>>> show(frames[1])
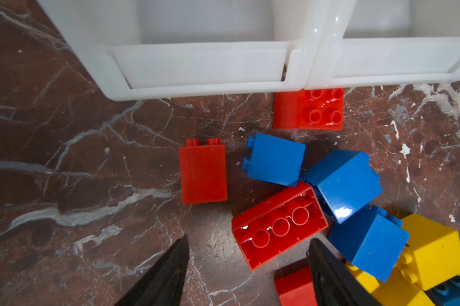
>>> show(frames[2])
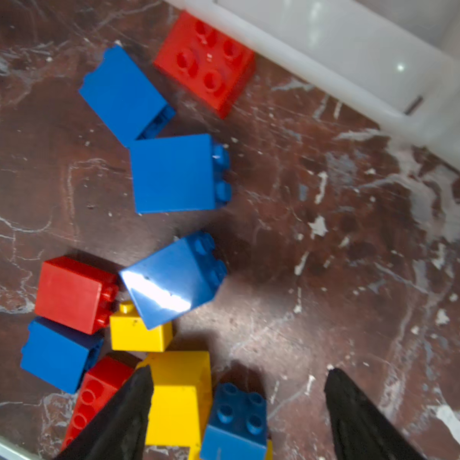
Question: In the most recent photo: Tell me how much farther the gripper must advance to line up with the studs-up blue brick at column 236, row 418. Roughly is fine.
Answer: 0.02 meters

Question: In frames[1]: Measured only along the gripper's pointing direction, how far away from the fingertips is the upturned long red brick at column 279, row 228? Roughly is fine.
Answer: 0.03 meters

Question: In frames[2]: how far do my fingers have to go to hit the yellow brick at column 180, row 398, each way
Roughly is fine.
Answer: left by 0.03 meters, down by 0.04 meters, forward by 0.02 meters

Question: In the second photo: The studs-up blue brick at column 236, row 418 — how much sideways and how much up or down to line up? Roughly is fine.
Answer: right by 0.00 meters, down by 0.06 meters

